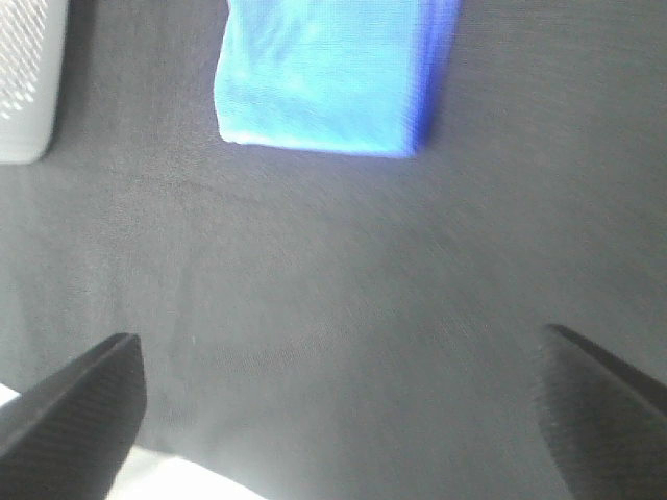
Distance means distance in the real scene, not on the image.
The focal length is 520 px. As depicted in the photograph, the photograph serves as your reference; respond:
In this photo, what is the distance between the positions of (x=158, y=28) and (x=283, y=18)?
5.02 inches

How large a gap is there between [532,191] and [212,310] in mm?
268

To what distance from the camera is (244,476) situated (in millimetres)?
433

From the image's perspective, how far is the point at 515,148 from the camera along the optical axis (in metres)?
0.30

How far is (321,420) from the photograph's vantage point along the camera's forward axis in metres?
0.39

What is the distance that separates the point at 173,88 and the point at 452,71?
23.4 cm

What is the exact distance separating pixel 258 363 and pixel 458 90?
0.825 feet

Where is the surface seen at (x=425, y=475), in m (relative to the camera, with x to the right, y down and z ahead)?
(0.061, 0.161, 0.347)

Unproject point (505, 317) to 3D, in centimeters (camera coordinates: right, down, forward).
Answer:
(10.2, 5.1, 31.1)

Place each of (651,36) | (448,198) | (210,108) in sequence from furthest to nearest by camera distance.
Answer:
(210,108)
(448,198)
(651,36)

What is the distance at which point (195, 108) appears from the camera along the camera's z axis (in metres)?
0.42

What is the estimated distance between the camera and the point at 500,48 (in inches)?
11.80

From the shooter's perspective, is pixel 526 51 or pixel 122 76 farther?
pixel 122 76

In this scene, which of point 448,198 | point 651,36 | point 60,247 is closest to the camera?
point 651,36

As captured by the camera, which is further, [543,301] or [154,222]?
[154,222]

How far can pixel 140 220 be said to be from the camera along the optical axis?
467 mm

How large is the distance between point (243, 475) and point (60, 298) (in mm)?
267

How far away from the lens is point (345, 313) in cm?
36.7

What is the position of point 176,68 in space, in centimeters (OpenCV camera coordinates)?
(-12.7, -13.3, 42.6)

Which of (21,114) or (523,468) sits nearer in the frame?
(523,468)

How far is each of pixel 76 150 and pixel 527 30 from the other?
1.357ft

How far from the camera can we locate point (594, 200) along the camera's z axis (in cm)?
28.2

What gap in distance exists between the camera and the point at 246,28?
38.5 centimetres
